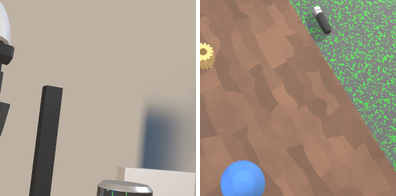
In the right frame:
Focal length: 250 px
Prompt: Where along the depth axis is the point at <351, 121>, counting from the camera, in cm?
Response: 33.1

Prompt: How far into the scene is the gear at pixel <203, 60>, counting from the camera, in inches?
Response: 11.5

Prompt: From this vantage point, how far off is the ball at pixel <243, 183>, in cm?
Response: 23.0

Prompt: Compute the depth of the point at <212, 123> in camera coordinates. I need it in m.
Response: 0.289

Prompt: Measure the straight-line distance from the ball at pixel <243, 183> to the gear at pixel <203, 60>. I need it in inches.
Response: 6.0

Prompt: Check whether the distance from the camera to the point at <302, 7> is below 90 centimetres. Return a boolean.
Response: True

